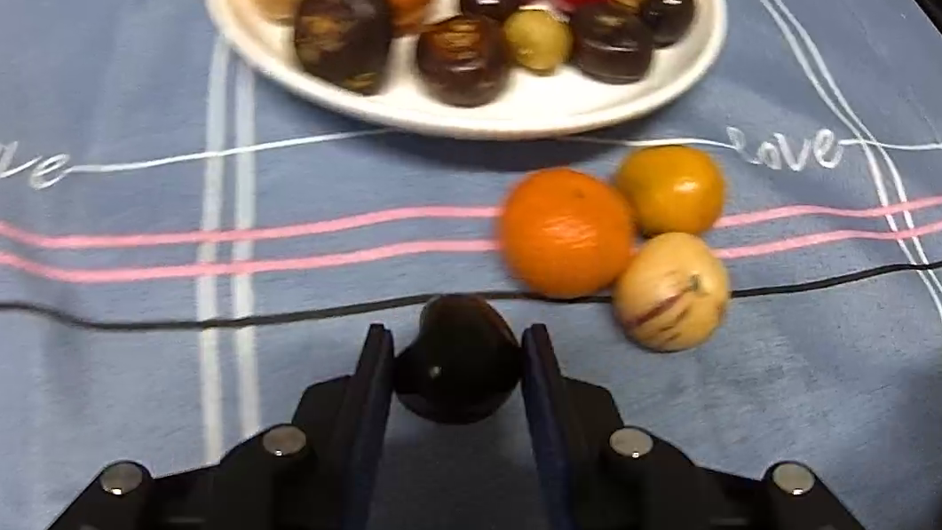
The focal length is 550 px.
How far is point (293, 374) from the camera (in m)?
0.166
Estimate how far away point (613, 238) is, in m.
0.168
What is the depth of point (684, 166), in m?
0.184
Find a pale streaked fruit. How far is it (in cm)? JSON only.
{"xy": [670, 303], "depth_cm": 16.3}
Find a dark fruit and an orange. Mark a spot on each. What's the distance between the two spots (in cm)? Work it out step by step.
Dark fruit: at (455, 358), depth ≈ 11.4 cm
Orange: at (565, 233), depth ≈ 16.6 cm
Gap across the image ≈ 4.1 cm
Depth gap = 16.6 - 11.4 = 5.2 cm
Distance = √(gap across the image² + depth gap²) = √(4.1² + 5.2²) = 6.6 cm
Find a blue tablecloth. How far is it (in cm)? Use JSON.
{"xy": [10, 346], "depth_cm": 14.8}
